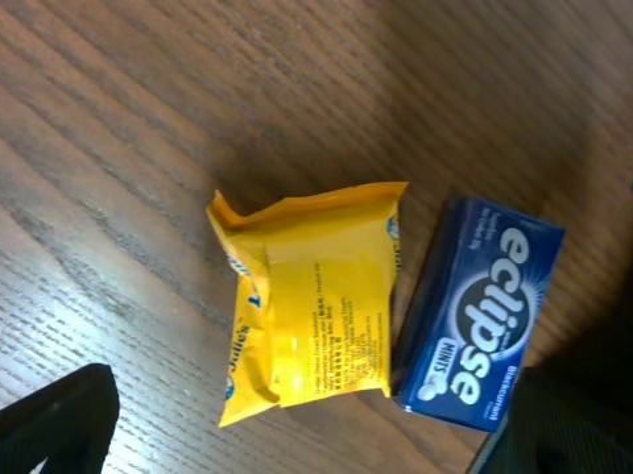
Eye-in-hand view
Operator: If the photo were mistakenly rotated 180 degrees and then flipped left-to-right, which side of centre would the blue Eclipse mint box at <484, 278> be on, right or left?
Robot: Right.
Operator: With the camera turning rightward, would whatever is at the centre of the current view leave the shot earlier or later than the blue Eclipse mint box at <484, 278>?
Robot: Earlier.
